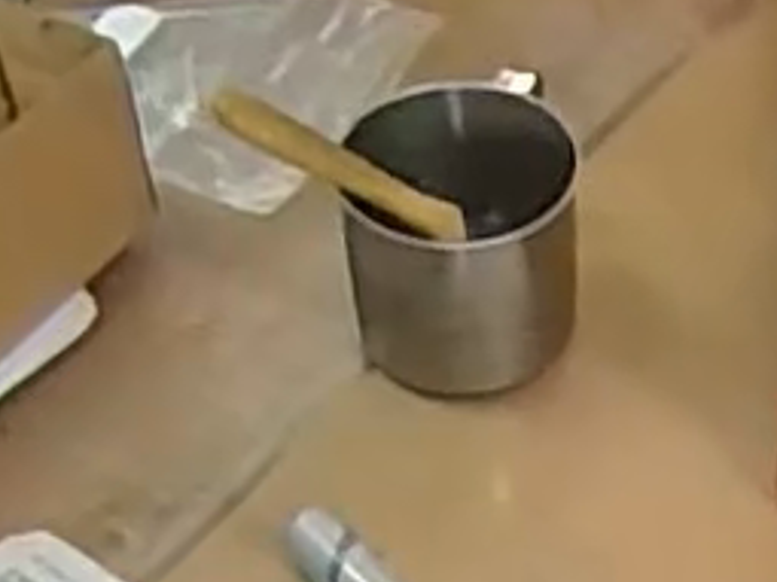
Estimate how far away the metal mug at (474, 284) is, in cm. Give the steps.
Opposite edges: (458, 82), (458, 402)
Real span ≈ 12.4 cm
Span in the image = 402 − 82 = 320 px
Focal length ≈ 1810 px
Distance from the camera = focal length × real span / span in the image = 1810 × 12.4 / 320 = 70.1 cm
